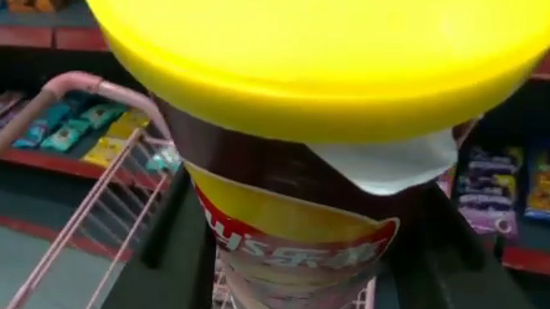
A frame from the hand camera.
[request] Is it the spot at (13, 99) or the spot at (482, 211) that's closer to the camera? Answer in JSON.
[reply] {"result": "spot at (482, 211)"}
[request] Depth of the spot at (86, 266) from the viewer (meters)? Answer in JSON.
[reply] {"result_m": 1.5}
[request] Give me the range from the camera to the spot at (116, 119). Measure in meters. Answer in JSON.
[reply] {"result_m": 1.2}
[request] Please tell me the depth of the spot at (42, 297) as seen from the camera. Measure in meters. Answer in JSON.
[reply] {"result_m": 1.4}
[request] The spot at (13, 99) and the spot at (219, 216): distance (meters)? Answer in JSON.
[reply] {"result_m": 1.6}
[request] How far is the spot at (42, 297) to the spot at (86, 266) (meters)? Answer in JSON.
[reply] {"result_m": 0.2}
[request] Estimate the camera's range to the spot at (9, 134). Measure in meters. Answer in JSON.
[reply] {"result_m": 0.6}
